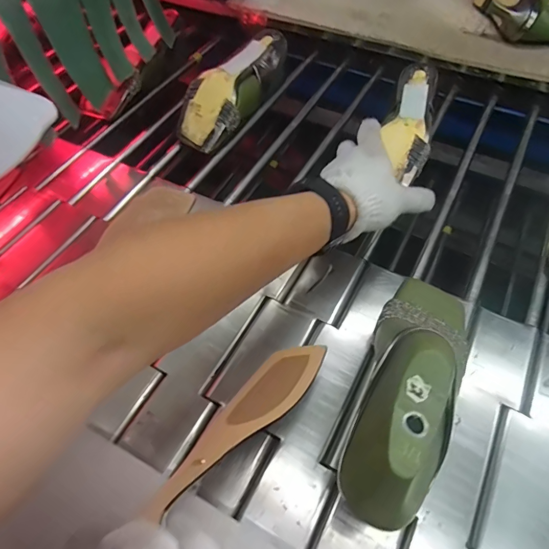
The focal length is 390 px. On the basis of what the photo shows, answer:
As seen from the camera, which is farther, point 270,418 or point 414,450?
point 270,418

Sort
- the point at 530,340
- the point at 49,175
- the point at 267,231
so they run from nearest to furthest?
the point at 267,231 < the point at 530,340 < the point at 49,175

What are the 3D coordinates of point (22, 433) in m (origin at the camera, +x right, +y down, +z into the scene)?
(-0.118, 0.074, 0.183)

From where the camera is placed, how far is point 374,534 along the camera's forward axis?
316 mm

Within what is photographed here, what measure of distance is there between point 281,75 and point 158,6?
219mm

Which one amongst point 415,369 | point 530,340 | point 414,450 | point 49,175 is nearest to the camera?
point 414,450

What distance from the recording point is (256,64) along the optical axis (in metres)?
0.603

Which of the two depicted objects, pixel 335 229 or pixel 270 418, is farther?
pixel 335 229

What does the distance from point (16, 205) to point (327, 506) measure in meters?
0.549

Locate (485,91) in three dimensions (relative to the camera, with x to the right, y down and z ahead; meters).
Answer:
(0.355, -0.307, 0.658)

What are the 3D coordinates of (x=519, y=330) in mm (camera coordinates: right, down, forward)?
(256, 59, 410)

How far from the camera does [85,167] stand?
0.616 meters

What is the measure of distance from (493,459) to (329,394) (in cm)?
15.1

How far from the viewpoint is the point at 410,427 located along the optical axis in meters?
0.234

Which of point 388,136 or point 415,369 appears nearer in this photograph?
point 415,369

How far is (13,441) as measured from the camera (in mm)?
180

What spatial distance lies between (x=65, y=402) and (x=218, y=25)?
2.542 ft

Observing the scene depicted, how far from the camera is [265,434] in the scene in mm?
362

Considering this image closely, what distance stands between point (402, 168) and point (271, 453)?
364mm

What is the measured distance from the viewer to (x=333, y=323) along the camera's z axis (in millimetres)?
426

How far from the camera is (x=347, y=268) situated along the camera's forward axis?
46.0 centimetres

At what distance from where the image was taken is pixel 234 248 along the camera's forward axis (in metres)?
0.270

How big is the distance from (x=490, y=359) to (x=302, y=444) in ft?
0.683
